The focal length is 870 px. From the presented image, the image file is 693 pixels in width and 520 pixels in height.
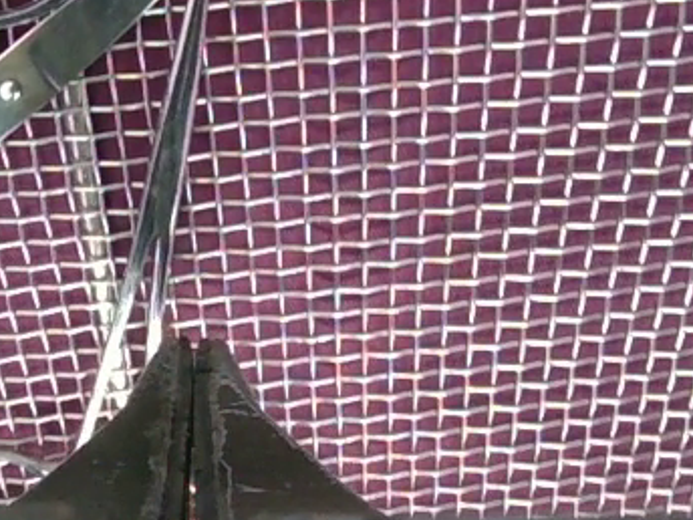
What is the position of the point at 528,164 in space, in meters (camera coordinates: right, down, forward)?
(0.031, -0.017, 0.158)

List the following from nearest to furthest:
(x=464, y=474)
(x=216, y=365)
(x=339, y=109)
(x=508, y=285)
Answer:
(x=216, y=365) → (x=339, y=109) → (x=508, y=285) → (x=464, y=474)

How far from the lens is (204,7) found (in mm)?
135

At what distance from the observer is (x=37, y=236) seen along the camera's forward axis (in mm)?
150

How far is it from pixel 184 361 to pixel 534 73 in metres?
0.075

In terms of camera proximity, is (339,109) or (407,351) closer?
(339,109)

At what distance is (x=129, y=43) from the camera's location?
0.445 ft

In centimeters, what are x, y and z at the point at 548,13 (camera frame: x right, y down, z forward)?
(3.1, -3.9, 14.5)

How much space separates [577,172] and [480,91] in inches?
0.96

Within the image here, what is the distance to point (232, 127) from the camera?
145 mm

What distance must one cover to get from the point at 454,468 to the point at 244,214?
0.076 m

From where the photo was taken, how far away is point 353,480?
18.8 centimetres

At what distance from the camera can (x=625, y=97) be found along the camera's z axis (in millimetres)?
154

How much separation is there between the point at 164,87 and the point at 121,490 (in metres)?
0.079

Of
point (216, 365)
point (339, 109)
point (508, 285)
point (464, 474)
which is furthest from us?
point (464, 474)

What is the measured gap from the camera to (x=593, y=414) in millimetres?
187

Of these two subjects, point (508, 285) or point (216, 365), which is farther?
point (508, 285)

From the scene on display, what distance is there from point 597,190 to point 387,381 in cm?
5.3

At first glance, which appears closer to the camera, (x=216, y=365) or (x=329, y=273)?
(x=216, y=365)

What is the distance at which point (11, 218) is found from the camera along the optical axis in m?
0.147

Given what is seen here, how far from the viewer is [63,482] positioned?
8.3 cm

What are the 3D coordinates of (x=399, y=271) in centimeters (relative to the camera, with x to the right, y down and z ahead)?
(0.9, 0.2, 16.5)

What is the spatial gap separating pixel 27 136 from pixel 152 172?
0.073 feet
